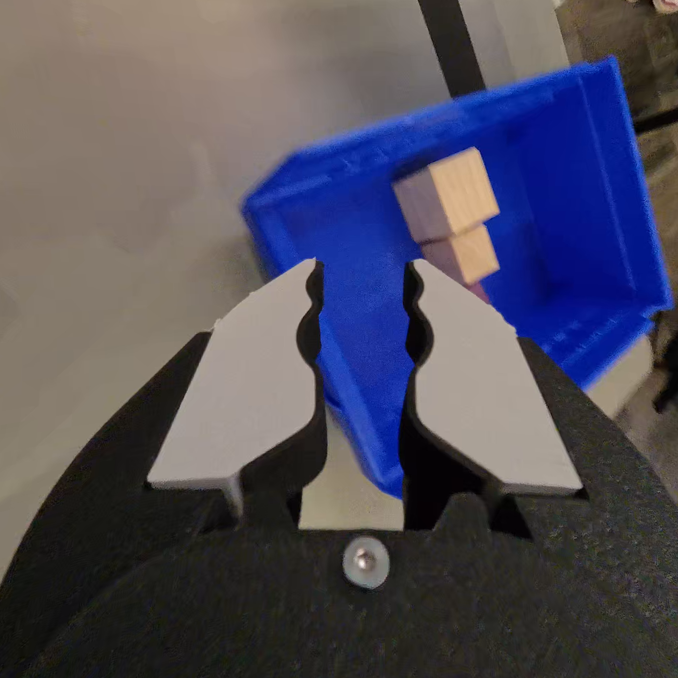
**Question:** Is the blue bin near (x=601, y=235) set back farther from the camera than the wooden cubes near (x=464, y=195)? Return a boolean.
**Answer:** True

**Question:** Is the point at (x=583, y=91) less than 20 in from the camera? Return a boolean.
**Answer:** True

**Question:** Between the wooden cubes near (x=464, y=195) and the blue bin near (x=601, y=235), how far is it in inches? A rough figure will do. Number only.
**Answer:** 6

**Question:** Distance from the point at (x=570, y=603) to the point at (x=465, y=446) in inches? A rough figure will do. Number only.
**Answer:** 1

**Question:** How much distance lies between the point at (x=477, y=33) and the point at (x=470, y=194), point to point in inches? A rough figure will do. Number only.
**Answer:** 7

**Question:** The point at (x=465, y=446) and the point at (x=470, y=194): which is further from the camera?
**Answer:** point at (x=470, y=194)

